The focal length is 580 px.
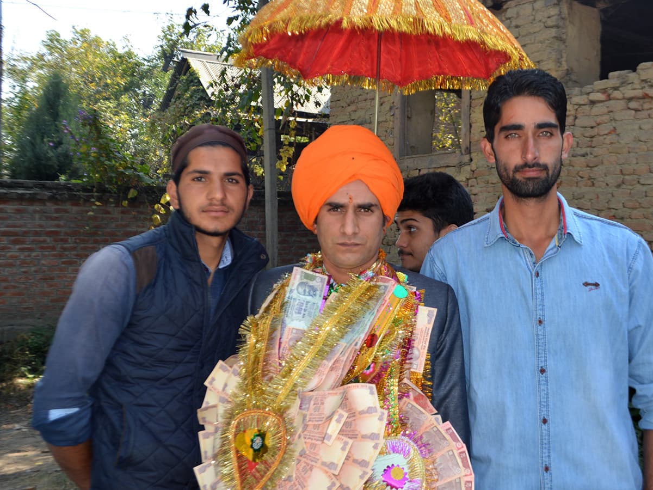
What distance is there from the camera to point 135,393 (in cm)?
193

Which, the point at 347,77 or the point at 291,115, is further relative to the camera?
the point at 291,115

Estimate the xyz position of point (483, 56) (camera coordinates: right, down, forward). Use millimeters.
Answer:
(626, -752, 2327)

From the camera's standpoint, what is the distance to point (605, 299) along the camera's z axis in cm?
181

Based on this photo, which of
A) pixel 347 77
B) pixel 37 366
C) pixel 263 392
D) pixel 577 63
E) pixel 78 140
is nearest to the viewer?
pixel 263 392

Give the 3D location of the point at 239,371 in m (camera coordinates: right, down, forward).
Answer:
(-0.26, 0.38, 1.76)

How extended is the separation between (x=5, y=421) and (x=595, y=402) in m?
6.38

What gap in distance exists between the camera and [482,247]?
2001mm

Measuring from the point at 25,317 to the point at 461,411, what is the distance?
24.5 ft

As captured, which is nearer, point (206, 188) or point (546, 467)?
point (546, 467)

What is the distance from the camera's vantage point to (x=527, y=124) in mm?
1920

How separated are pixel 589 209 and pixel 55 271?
266 inches

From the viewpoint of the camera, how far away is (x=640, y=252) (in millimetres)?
1847

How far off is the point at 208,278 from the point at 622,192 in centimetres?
486

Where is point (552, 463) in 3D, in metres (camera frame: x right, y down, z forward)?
(0.69, 0.66, 1.78)

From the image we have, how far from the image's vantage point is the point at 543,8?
20.1ft

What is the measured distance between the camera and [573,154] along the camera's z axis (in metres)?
6.00

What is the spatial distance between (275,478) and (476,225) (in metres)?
1.08

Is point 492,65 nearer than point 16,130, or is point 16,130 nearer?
point 492,65

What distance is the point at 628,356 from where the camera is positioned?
185cm

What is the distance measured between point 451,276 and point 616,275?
517 mm

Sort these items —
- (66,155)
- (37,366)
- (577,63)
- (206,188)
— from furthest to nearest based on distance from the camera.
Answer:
(66,155)
(37,366)
(577,63)
(206,188)

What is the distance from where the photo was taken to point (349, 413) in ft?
5.39
